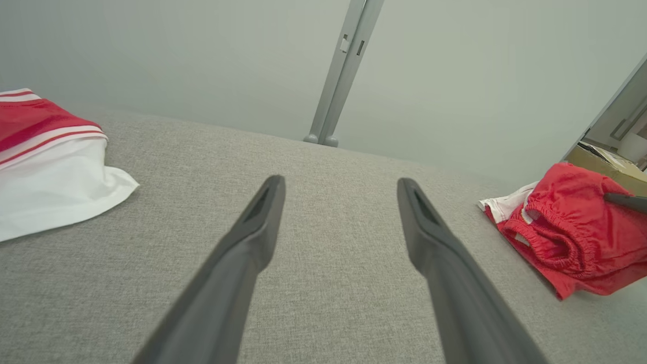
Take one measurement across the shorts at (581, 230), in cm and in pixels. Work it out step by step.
Actual size ≈ 14.0 cm
Edge pixels: (537, 270), (627, 191)
Size in pixels = √((627 - 537)² + (270 - 191)²) = 120 px
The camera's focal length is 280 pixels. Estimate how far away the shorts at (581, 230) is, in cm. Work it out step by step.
Distance = focal length · actual size / size in pixels = 280 · 14.0 / 120 = 32.7 cm
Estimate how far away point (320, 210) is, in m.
0.277
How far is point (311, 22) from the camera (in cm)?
54.4
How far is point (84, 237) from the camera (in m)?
0.174
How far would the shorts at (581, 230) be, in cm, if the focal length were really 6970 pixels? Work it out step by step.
Distance = focal length · actual size / size in pixels = 6970 · 14.0 / 120 = 813.2 cm
